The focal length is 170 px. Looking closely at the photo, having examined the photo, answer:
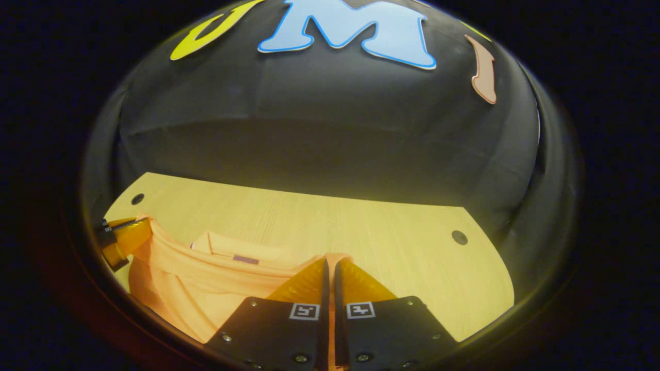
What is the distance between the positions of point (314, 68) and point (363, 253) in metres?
0.375

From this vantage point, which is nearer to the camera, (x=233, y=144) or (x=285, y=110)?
(x=285, y=110)

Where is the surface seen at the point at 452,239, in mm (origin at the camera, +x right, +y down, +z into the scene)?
(277, 129, 281)

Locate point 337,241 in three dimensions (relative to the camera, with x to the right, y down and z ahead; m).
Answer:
(0.011, 0.097, 0.258)

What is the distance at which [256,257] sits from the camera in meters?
0.202

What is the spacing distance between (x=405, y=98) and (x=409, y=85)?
3.6 cm

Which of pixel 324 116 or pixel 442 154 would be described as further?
pixel 442 154

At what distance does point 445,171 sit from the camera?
346mm

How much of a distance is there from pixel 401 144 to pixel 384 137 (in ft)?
0.142

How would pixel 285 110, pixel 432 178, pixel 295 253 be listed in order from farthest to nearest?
pixel 432 178
pixel 285 110
pixel 295 253

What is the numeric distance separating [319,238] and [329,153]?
181mm

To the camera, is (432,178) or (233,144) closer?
(233,144)

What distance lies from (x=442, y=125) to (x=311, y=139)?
11.51 inches

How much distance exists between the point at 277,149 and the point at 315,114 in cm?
10.9

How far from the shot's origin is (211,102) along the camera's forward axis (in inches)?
9.22

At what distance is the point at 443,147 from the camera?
0.309 metres

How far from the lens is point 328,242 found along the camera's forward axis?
0.835ft

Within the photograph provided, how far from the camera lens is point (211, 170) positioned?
324mm

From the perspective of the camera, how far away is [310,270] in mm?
115

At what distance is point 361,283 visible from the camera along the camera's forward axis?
0.315ft

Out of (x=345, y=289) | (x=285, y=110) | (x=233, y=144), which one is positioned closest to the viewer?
(x=345, y=289)

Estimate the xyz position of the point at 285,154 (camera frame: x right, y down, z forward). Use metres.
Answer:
(-0.090, -0.080, 0.316)

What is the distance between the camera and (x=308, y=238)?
0.836ft
